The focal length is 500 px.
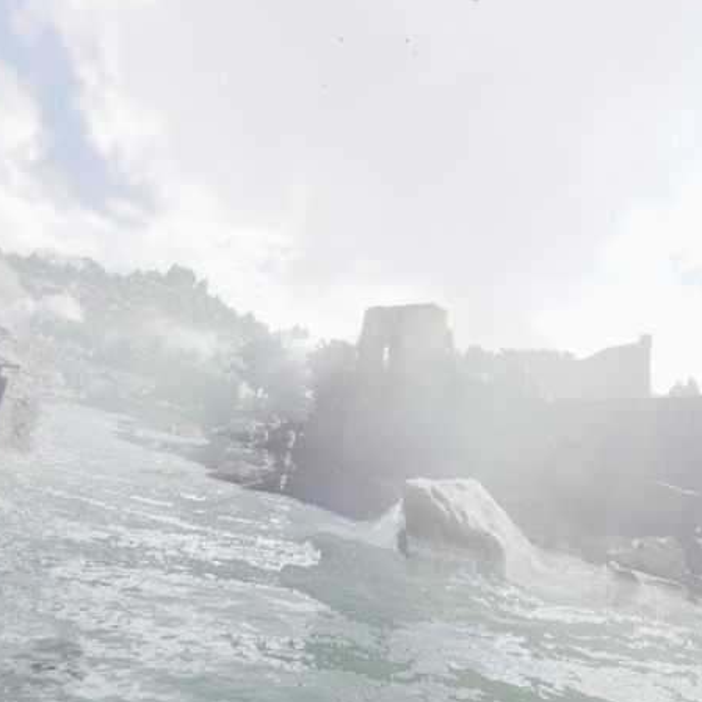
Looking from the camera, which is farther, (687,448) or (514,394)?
(514,394)

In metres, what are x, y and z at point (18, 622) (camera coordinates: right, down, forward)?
(-5.12, 4.22, 8.24)

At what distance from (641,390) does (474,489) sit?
56.5m

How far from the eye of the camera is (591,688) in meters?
9.86

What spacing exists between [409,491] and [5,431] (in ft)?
70.0

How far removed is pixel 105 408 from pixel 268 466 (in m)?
42.9

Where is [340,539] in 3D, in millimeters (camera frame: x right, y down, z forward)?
(-215, 5128, 13770)

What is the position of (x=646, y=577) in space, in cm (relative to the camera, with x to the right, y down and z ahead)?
(869, 665, 1435)

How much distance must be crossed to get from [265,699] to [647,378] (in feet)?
225

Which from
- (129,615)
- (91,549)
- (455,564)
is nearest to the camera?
(129,615)

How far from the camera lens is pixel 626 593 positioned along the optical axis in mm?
13923

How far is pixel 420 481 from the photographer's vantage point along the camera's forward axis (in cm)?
1605

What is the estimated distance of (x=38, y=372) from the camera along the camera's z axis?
70.7m

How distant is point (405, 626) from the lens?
1261 centimetres

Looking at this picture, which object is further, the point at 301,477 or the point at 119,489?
the point at 301,477

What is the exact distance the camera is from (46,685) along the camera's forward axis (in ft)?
20.3

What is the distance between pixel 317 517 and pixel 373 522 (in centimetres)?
291

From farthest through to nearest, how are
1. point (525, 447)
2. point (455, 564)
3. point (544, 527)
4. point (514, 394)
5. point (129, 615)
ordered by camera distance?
point (514, 394) → point (525, 447) → point (544, 527) → point (455, 564) → point (129, 615)

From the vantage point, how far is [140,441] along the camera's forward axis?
3513 cm

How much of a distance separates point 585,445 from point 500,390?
26.1 ft

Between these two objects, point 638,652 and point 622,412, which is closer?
point 638,652

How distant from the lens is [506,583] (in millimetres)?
14579

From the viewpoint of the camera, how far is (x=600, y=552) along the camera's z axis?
17027 millimetres
